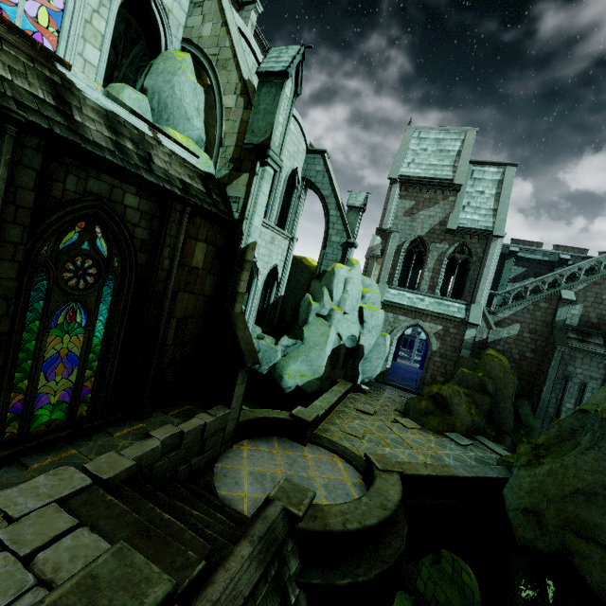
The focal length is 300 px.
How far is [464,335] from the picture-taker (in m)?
21.5

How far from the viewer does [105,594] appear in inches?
117

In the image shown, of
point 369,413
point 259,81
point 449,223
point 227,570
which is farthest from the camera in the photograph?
point 449,223

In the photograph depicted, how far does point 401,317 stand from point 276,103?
1800cm

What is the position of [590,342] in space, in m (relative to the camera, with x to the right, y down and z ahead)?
(18.55, 2.54, 19.56)

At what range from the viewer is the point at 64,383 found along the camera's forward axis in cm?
815

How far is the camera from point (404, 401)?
67.3ft

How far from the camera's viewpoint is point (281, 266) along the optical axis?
71.8ft

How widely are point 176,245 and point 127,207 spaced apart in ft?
4.70

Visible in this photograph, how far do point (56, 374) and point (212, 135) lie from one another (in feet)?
30.8

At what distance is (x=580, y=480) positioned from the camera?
8461mm

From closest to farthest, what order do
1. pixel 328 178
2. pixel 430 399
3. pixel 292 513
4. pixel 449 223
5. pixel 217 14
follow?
1. pixel 292 513
2. pixel 217 14
3. pixel 430 399
4. pixel 328 178
5. pixel 449 223

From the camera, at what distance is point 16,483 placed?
503 cm

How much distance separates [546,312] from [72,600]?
2667 centimetres

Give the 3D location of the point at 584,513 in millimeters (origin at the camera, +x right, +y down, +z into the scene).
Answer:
(7539, 5639, 8109)

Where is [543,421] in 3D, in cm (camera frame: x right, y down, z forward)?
(1569, 774, 1973)

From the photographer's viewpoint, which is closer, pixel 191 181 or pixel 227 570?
pixel 227 570

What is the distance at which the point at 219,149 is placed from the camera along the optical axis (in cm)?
1012

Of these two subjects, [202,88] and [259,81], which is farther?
[202,88]

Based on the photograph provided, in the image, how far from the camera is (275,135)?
31.2 ft

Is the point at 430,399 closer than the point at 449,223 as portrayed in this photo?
Yes

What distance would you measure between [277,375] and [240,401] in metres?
8.22

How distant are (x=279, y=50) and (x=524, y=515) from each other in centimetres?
1597
